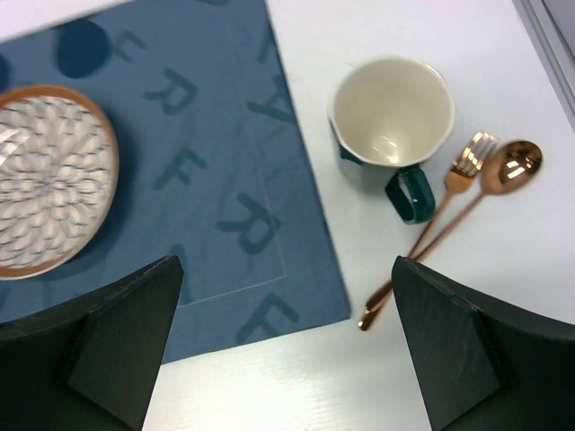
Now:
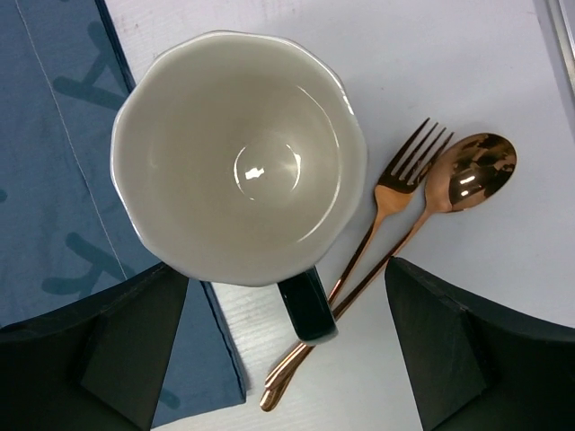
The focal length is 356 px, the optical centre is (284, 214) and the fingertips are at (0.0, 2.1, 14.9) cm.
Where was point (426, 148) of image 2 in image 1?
[481, 151]
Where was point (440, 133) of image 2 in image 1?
[490, 141]
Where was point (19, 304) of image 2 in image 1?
[198, 236]
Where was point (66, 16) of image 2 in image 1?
[261, 71]
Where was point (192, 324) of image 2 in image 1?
[316, 259]
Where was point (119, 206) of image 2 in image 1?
[275, 177]
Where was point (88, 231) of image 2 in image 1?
[253, 192]
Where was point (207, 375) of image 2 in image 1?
[322, 298]
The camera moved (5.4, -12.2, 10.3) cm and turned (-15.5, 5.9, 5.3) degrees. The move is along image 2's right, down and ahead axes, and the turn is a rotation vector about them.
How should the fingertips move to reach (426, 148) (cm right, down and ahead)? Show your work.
In image 1: (481, 151)
Lens distortion: small
Without the rotation = (481, 151) rotated by (15.5, -5.9, -5.3) degrees = (440, 32)
Disparity in y = 32 - 148 = -116 px
Pixels from centre = 32 - 214 = -182 px
Depth = (focal length * move down - pixels from centre * move ahead) / disparity = (356 * (-12.2) - (-182) * 10.3) / (-116) = (-4343.2 - (-1874.6)) / (-116) = -2468.6 / (-116) = 21.3 cm
Right of the camera = (x - centre x) * depth / focal length = (426 - 284) * 21.3 / 356 = 8.5 cm
Down from the camera = (y - centre y) * depth / focal length = (148 - 214) * 21.3 / 356 = -3.9 cm
Offset = (right, down, depth) - fingertips = (8.5, -3.9, 21.3) - (0.0, 2.1, 14.9) = (8.5, -6.0, 6.4) cm
Would closing now pinch that exact spot? no
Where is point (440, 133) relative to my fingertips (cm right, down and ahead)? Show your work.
In image 1: (490, 141)
Lens distortion: small
Without the rotation = (490, 141) rotated by (15.5, -5.9, -5.3) degrees = (449, 20)
Disparity in y = 20 - 133 = -113 px
Pixels from centre = 20 - 214 = -194 px
Depth = (focal length * move down - pixels from centre * move ahead) / disparity = (356 * (-12.2) - (-194) * 10.3) / (-113) = (-4343.2 - (-1998.2)) / (-113) = -2345 / (-113) = 20.8 cm
Right of the camera ~ 9.2 cm
Down from the camera ~ -4.8 cm
Offset = (right, down, depth) - fingertips = (9.2, -4.8, 20.8) - (0.0, 2.1, 14.9) = (9.2, -6.9, 5.9) cm
Would closing now pinch that exact spot? no
